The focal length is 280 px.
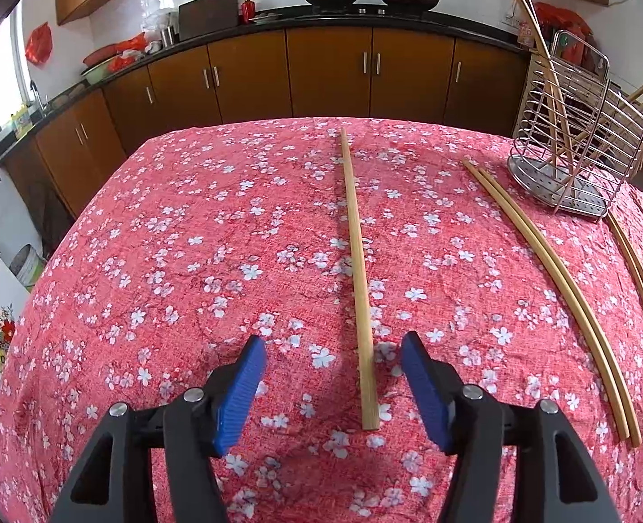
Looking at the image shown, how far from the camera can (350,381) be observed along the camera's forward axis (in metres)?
0.11

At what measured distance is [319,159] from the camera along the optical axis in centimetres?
22.7

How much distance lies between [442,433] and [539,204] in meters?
0.23

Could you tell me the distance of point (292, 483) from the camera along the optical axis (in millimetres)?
83

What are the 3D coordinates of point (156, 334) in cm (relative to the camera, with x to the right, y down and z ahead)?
(-9.0, 3.9, 12.8)

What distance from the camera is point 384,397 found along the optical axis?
0.344 feet

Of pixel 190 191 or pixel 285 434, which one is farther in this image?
pixel 190 191

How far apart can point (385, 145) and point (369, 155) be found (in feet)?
0.09

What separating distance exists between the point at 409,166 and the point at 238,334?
18.6cm

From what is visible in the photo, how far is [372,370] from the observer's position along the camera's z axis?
112mm

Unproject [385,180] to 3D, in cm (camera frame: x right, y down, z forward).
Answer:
(4.9, -6.2, 20.3)

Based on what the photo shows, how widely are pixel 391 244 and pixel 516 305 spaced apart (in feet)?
0.27

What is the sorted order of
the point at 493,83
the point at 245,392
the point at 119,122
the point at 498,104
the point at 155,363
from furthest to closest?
the point at 119,122
the point at 498,104
the point at 493,83
the point at 155,363
the point at 245,392

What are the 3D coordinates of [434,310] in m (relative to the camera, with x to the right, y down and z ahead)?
(0.057, 0.025, 0.130)

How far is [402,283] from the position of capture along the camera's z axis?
0.465ft

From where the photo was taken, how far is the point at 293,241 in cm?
16.6

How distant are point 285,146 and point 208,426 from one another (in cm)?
24.0

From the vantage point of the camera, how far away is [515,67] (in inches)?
32.36

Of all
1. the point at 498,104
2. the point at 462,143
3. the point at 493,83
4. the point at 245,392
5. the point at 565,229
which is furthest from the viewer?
the point at 498,104

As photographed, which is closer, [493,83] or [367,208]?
[367,208]

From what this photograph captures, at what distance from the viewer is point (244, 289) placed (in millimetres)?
144

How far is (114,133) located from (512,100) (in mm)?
2220
